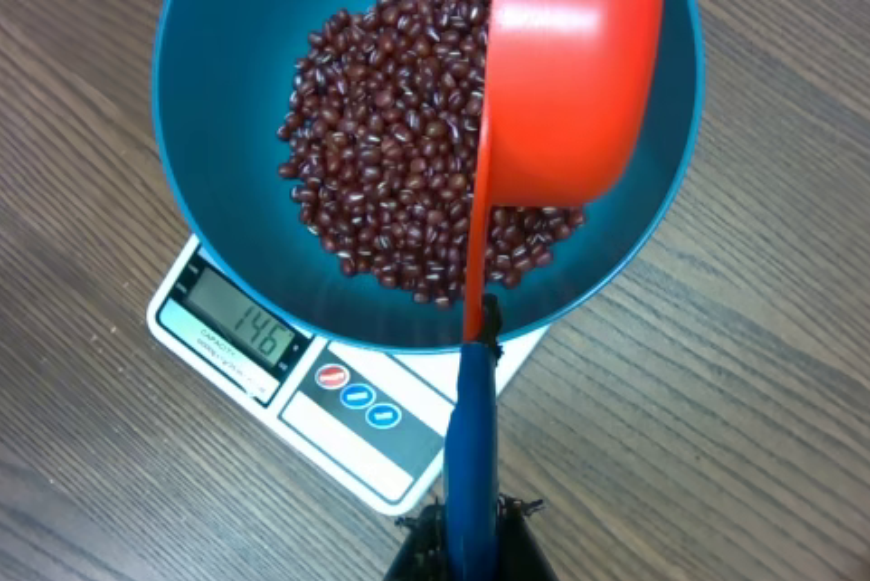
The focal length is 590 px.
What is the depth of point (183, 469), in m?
0.28
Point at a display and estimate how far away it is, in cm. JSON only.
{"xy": [257, 332], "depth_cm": 26.2}
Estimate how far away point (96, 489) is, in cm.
28.2
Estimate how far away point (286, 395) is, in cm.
26.2
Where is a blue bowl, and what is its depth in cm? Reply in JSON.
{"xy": [228, 46], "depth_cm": 20.2}
